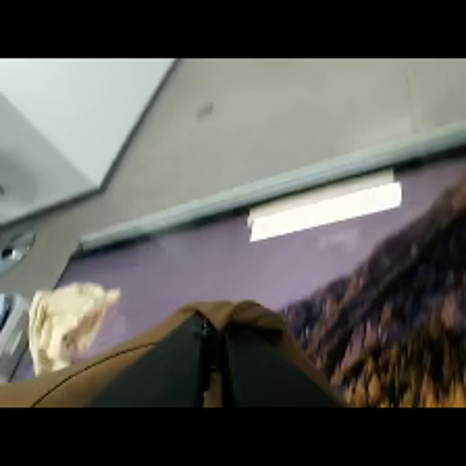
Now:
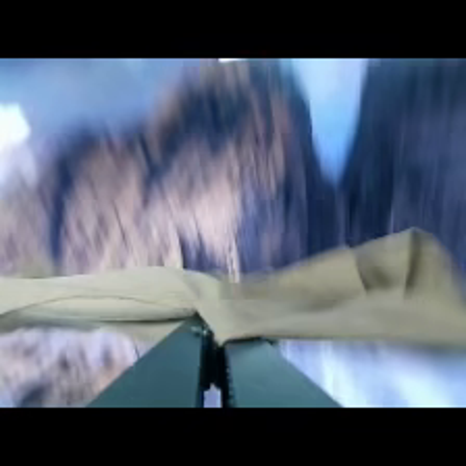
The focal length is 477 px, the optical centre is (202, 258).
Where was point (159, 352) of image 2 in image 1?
on the gripper
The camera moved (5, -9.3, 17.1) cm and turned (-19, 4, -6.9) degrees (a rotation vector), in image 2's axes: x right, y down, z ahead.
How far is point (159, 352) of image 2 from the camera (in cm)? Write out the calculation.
Match in image 1: it moves with the camera, so can't triangulate
Estimated depth ≈ 14.8 cm
